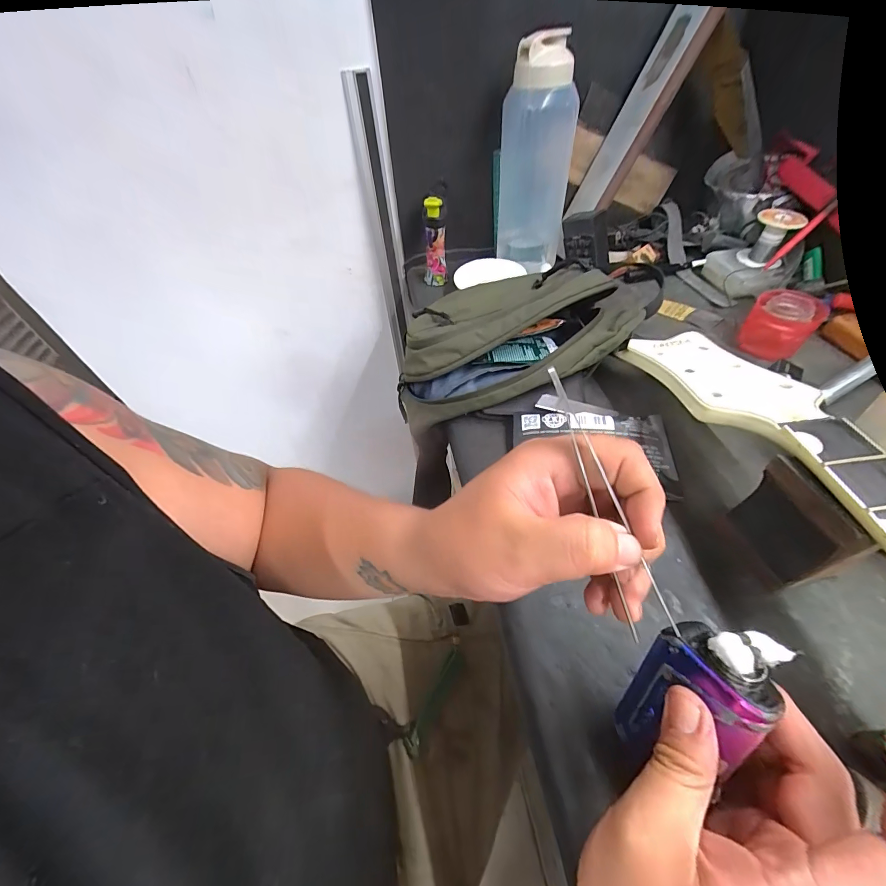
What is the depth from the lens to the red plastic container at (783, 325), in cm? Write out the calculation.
Opposite edges: (803, 291), (761, 360)
Real size across the view: about 9.3 cm
Size in pixels = sqrt((803 - 761)^2 + (360 - 291)^2) = 81 px
Focal length: about 390 px
Depth = focal length * real size / size in pixels = 390 * 9.3 / 81 = 44.8 cm
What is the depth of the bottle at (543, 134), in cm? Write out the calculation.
Opposite edges: (563, 26), (527, 273)
Real size across the view: about 33.6 cm
Size in pixels = sqrt((563 - 527)^2 + (273 - 26)^2) = 250 px
Depth = focal length * real size / size in pixels = 390 * 33.6 / 250 = 52.4 cm
